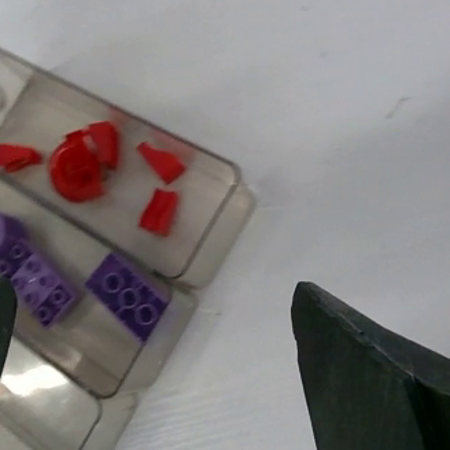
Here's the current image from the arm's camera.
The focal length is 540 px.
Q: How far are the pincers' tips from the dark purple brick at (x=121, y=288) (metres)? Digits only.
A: 0.215
